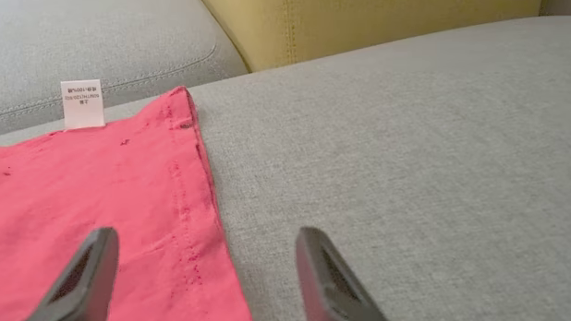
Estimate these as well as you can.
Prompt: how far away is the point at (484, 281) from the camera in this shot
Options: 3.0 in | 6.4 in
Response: 6.4 in

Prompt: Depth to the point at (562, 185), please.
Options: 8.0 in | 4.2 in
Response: 8.0 in

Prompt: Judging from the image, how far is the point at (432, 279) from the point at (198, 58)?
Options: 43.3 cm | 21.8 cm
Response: 43.3 cm

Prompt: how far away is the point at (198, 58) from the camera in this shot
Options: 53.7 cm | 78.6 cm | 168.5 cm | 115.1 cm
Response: 53.7 cm

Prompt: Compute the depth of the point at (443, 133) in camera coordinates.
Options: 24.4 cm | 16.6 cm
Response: 24.4 cm

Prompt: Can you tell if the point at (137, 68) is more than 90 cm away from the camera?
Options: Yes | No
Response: No

